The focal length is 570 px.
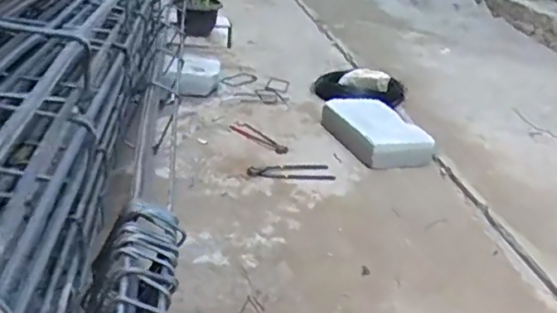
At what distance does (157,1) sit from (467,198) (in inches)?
40.97

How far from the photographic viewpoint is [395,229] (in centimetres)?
117.1

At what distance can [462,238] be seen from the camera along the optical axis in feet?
3.80

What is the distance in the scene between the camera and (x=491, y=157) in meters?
1.54

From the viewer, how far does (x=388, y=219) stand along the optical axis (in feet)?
3.99

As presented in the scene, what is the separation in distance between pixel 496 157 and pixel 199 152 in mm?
794

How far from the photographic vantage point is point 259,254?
3.425ft

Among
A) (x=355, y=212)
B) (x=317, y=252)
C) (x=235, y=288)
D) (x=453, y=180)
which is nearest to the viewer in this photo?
(x=235, y=288)

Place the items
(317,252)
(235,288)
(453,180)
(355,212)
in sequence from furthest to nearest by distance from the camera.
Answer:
1. (453,180)
2. (355,212)
3. (317,252)
4. (235,288)

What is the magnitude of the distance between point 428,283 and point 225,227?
1.305 ft

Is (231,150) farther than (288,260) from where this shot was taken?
Yes

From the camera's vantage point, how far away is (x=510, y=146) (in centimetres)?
161.8

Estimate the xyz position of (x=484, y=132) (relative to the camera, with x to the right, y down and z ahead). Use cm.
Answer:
(61.8, -7.3, 170.5)

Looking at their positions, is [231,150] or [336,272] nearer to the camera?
[336,272]

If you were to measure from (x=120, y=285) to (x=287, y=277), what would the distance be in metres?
0.42

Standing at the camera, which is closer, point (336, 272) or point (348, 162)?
point (336, 272)

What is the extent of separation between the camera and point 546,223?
1.28 metres

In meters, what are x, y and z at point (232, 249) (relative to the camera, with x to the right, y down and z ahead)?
(-0.085, 0.173, 1.053)

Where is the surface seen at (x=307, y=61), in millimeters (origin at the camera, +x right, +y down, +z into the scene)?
(104, -344, 2060)

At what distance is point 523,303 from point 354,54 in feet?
4.95

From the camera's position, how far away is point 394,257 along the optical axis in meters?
1.07

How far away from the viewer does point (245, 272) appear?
0.99 meters

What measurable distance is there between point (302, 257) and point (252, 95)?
0.84 metres
